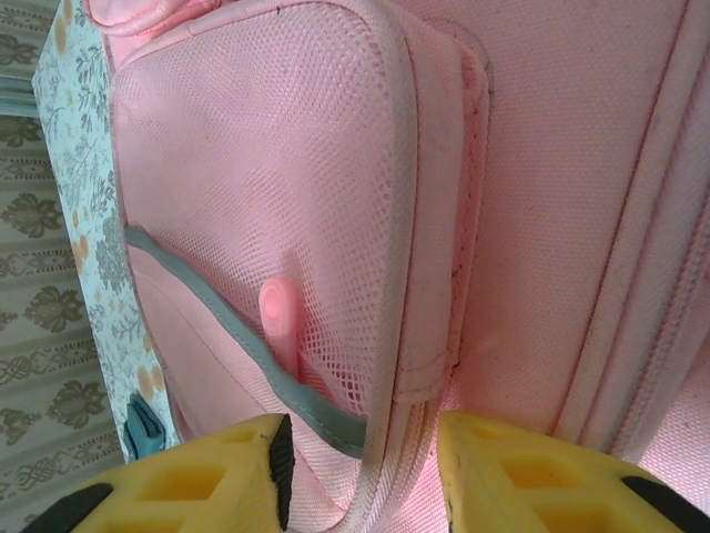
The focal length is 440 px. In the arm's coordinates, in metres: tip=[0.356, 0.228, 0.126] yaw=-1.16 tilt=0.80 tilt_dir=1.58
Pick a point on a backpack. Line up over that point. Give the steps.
Backpack: pixel (405, 211)
Going straight down, the gripper lands at: (363, 431)
Gap right in the picture ≈ 0.010 m
Gap up in the picture ≈ 0.047 m
Picture right, in the arm's axes = (cos(yaw), sin(yaw)) = (cos(-1.16), sin(-1.16)) = (0.399, -0.917)
Picture up, in the arm's axes = (-sin(yaw), cos(yaw)) = (0.917, 0.399)
Move = gap right × picture right + gap up × picture up = 0.010 × (0.399, -0.917) + 0.047 × (0.917, 0.399) = (0.047, 0.010) m
New position = tip + move = (0.356, 0.228) + (0.047, 0.010) = (0.403, 0.238) m
Length of the move = √(0.047² + 0.010²) = 0.048 m
Lined up to begin with (within 0.02 m)? 0.048 ≥ 0.02, so no
